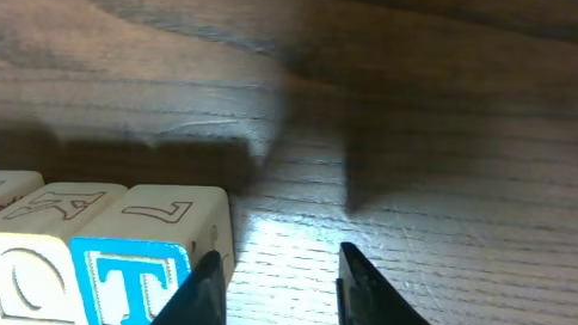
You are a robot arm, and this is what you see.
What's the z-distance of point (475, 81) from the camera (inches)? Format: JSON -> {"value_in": 3.7}
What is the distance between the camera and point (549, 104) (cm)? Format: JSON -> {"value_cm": 9.3}
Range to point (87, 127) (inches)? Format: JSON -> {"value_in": 4.4}
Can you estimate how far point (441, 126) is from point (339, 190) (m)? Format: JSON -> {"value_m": 0.031}
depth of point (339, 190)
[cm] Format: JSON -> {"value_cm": 10.7}
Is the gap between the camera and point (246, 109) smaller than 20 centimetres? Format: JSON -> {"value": true}
